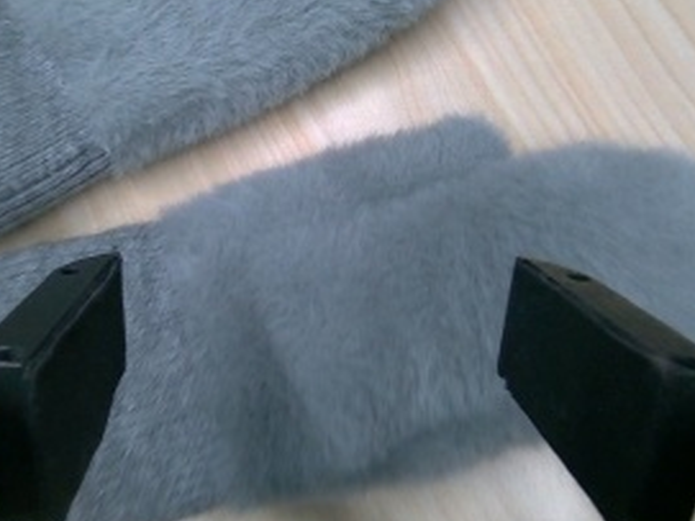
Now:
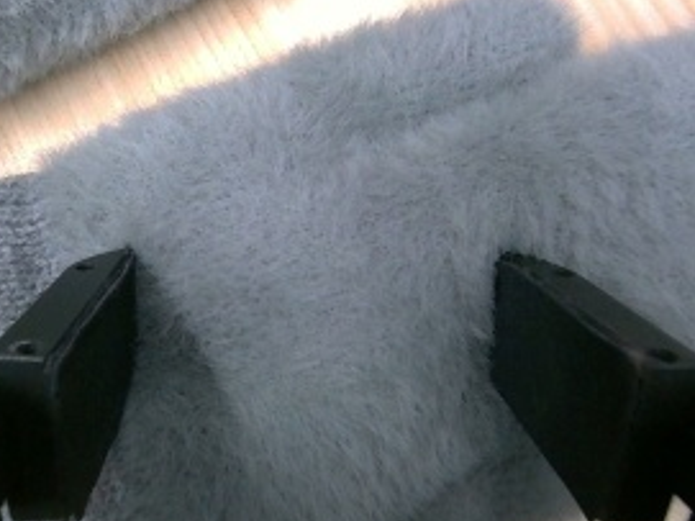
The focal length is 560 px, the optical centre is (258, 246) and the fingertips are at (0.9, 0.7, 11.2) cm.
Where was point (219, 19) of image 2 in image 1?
[274, 127]
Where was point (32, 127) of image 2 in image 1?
[144, 193]
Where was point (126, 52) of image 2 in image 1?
[211, 146]
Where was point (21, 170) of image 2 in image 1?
[145, 218]
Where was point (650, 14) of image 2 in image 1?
[563, 134]
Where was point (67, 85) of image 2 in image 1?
[170, 167]
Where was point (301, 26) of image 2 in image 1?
[330, 134]
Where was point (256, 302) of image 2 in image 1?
[302, 293]
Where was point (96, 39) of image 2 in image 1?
[196, 138]
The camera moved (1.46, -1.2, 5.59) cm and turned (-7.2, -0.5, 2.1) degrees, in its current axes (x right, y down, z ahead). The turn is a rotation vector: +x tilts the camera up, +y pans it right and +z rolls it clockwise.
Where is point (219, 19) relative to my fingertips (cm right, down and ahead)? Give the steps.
Same point in image 1: (274, 127)
Lens distortion: small
With the camera's turn undone = (274, 127) rotated by (7.2, 0.5, -2.1) degrees = (274, 50)
Parallax in x = 274 - 219 = 55 px
Pixels from centre = 274 - 258 = 16 px
Depth = (focal length * move right - pixels from centre * move ahead) / parallax = (560 * 1.46 - 16 * 5.59) / 55 = (817.6 - 89.44) / 55 = 728.16 / 55 = 13.2 cm
Right of the camera = (x - centre x) * depth / focal length = (219 - 258) * 13.2 / 560 = -0.9 cm
Down from the camera = (y - centre y) * depth / focal length = (19 - 246) * 13.2 / 560 = -5.4 cm
Offset = (right, down, depth) - fingertips = (-0.9, -5.4, 13.2) - (0.9, 0.7, 11.2) = (-1.8, -6.1, 2.0) cm
Between the fingers? no
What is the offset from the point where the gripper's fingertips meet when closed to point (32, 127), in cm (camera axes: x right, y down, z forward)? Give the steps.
Same point in image 1: (144, 193)
Lens distortion: small
With the camera's turn undone = (144, 193) rotated by (7.2, 0.5, -2.1) degrees = (144, 125)
Parallax in x = 144 - 32 = 112 px
Pixels from centre = 144 - 258 = -114 px
Depth = (focal length * move right - pixels from centre * move ahead) / parallax = (560 * 1.46 - (-114) * 5.59) / 112 = (817.6 - (-637.26)) / 112 = 1454.86 / 112 = 13.0 cm
Right of the camera = (x - centre x) * depth / focal length = (32 - 258) * 13.0 / 560 = -5.2 cm
Down from the camera = (y - centre y) * depth / focal length = (127 - 246) * 13.0 / 560 = -2.8 cm
Offset = (right, down, depth) - fingertips = (-5.2, -2.8, 13.0) - (0.9, 0.7, 11.2) = (-6.1, -3.5, 1.8) cm
Between the fingers? no
